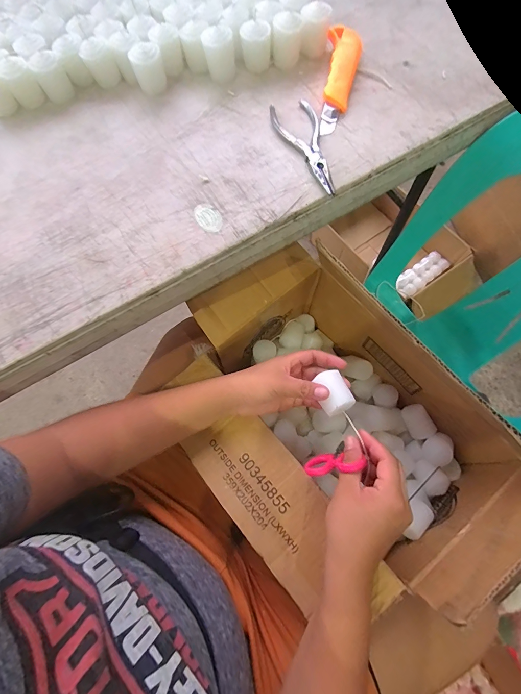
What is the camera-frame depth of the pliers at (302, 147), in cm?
37.8
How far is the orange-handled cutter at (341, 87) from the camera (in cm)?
41.2
